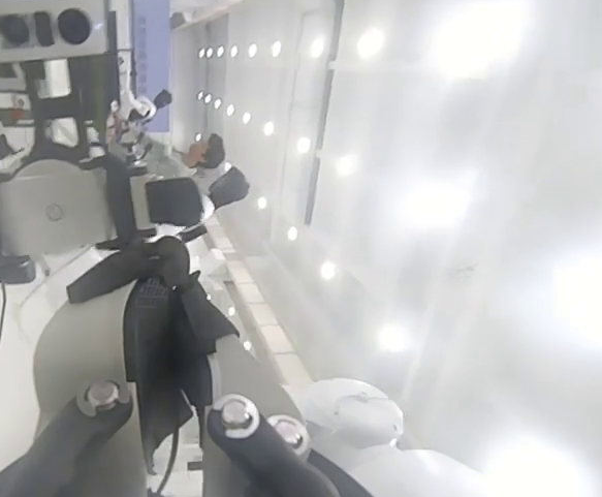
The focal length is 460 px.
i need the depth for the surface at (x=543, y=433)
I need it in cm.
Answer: 483.5cm
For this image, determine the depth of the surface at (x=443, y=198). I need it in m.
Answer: 5.661m
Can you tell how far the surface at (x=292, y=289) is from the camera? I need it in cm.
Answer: 758.2cm
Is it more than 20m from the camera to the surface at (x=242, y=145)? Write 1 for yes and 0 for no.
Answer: 0
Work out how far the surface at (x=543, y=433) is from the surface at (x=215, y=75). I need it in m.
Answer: 6.488m
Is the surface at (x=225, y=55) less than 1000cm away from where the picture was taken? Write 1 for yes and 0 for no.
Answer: 1
